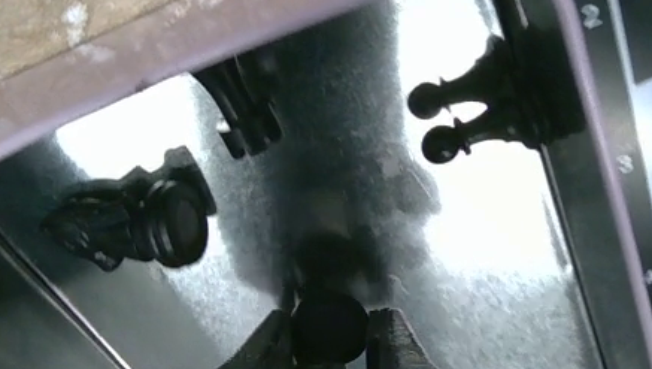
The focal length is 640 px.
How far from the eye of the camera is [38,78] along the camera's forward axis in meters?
0.11

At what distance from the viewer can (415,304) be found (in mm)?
156

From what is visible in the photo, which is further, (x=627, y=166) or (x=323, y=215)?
(x=323, y=215)

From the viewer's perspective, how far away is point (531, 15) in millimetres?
108

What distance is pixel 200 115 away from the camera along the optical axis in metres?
0.13

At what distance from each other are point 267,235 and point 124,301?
0.04 m

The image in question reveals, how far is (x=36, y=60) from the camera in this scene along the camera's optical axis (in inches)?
4.99

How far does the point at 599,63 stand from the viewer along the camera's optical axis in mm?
111

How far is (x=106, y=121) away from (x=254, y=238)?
39mm

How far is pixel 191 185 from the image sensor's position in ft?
0.45

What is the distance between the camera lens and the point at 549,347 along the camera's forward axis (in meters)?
0.16

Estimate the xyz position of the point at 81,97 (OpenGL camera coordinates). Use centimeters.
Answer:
(-2.9, 1.0, -8.0)

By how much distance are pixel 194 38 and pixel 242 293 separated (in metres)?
0.08

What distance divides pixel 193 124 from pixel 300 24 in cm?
6.1

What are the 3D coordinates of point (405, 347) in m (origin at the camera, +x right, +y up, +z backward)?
(0.014, -0.029, -0.114)

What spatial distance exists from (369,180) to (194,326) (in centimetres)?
5.8

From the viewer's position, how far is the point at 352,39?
12.1 centimetres

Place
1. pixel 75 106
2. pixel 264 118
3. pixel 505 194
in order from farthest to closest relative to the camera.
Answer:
1. pixel 505 194
2. pixel 264 118
3. pixel 75 106

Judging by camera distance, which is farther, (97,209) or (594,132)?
(97,209)

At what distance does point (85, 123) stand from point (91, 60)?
27 mm

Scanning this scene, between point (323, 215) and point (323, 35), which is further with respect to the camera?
point (323, 215)

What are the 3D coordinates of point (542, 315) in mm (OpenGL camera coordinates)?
(55, -33, -157)

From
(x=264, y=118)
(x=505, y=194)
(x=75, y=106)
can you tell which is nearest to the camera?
(x=75, y=106)
